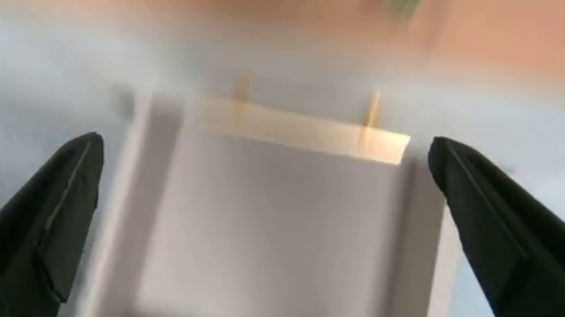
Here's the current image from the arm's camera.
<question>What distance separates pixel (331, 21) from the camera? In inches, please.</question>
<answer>The camera is 7.5 inches from pixel (331, 21).</answer>
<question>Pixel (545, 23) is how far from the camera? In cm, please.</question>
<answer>It's about 19.3 centimeters away.</answer>
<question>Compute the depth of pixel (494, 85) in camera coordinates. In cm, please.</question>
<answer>The camera is 18.7 centimeters from pixel (494, 85).</answer>
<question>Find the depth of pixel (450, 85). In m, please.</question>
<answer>It's roughly 0.194 meters from the lens.</answer>
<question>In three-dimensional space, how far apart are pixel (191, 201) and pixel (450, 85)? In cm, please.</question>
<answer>approx 43.5 centimeters</answer>
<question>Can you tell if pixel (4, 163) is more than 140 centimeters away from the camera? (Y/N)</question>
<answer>N</answer>
